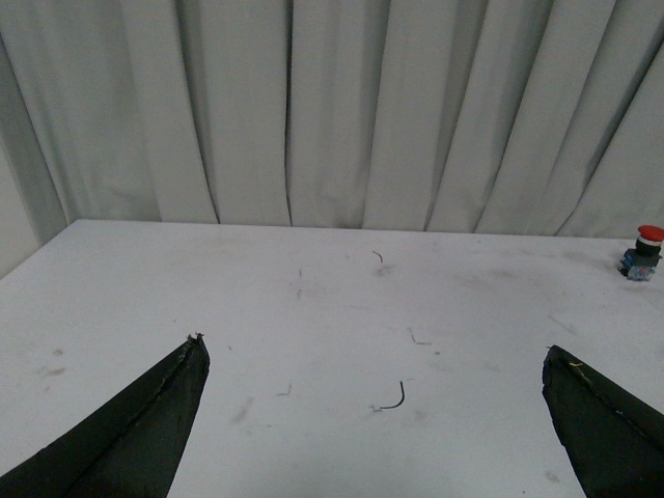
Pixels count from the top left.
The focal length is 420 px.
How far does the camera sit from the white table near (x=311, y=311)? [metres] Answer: About 0.510 metres.
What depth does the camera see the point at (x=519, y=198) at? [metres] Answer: About 0.646 metres.
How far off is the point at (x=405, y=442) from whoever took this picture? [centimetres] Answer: About 36.0 centimetres.
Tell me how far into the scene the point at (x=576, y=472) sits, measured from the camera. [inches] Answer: About 3.5 inches.
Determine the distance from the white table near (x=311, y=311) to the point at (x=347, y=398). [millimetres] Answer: About 137 millimetres.
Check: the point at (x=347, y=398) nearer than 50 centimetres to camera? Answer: Yes.
